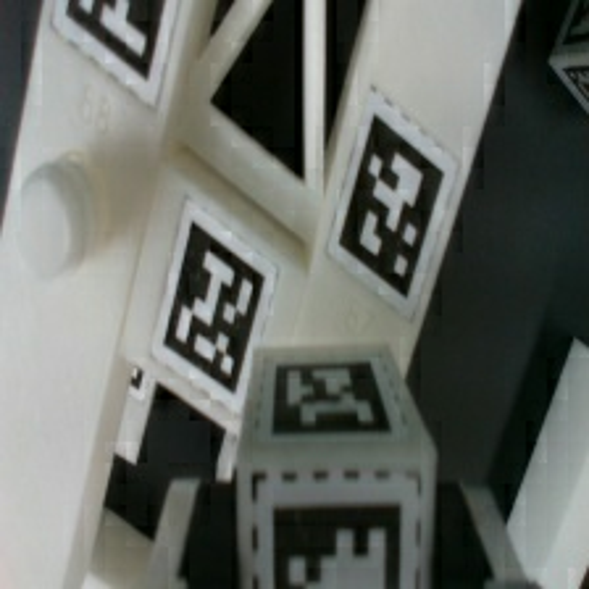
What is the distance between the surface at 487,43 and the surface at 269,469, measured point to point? It comes to 0.079 meters.
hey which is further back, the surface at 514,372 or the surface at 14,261 Looks like the surface at 514,372.
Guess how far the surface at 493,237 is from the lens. I'd estimate 0.210 meters.
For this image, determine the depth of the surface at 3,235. 0.099 meters from the camera.
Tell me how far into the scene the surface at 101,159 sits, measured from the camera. Somewhere near 0.099 meters.
